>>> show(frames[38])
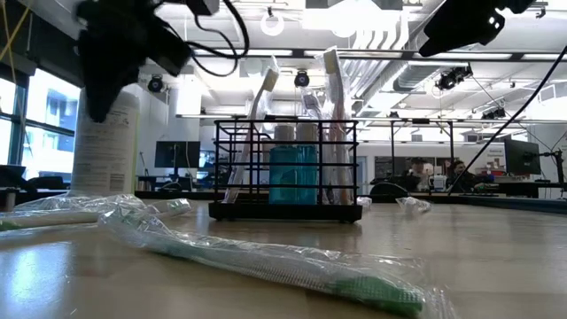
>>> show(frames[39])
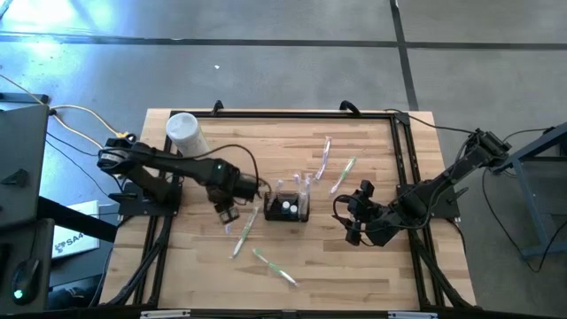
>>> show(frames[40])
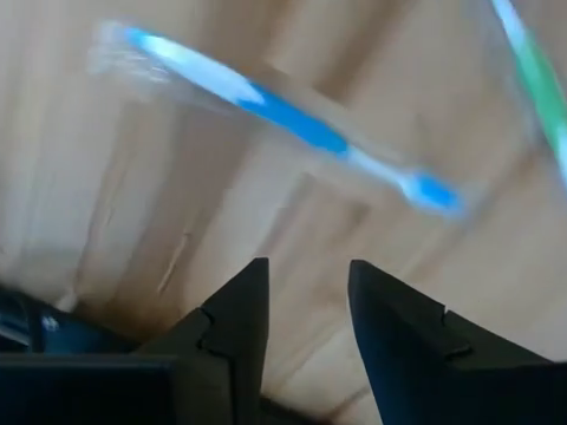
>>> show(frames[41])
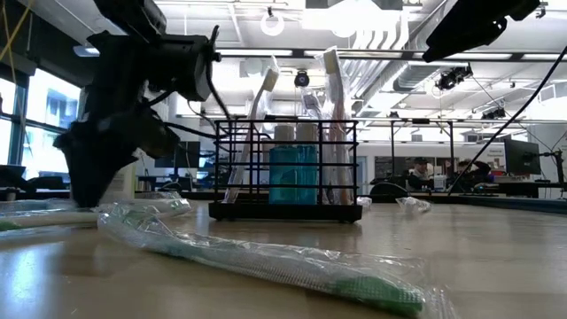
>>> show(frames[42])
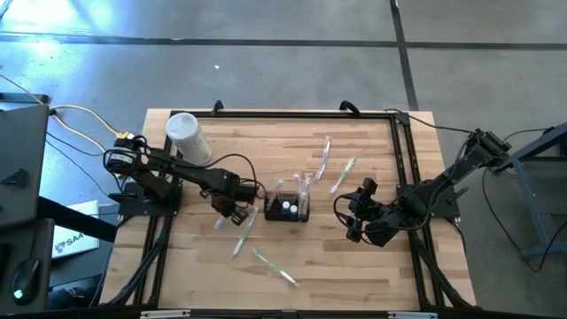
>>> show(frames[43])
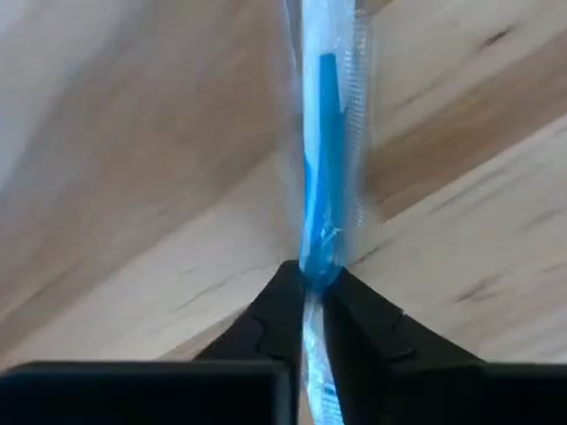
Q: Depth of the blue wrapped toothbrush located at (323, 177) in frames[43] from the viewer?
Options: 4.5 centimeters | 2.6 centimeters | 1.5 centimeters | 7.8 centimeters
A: 7.8 centimeters
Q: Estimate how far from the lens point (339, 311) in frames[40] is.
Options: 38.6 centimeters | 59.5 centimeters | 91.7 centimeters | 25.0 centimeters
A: 25.0 centimeters
